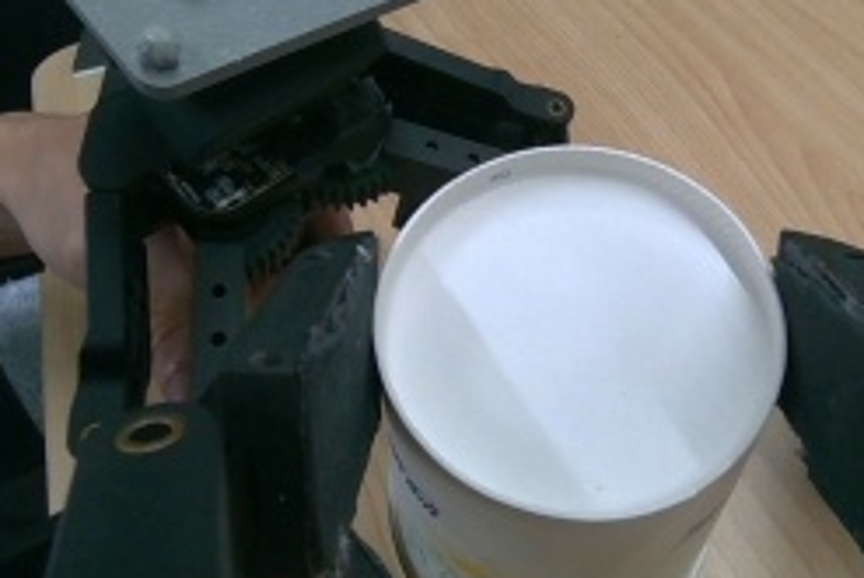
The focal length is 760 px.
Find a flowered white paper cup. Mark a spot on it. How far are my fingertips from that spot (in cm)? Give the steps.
Where the fingertips would meet: pixel (569, 288), depth ≈ 11.2 cm
Flowered white paper cup: pixel (564, 387), depth ≈ 9.3 cm
Forward = object depth − fingertip depth = 9.3 − 11.2 = -1.9 cm
Right of the fingertips ≈ -0.2 cm
Down from the fingertips ≈ 1.1 cm
Total distance = √(forward² + right² + down²) = √((-1.9)² + (-0.2)² + 1.1²) = 2.2 cm
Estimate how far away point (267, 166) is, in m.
0.17
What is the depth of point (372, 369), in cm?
9.7
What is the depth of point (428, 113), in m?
0.19
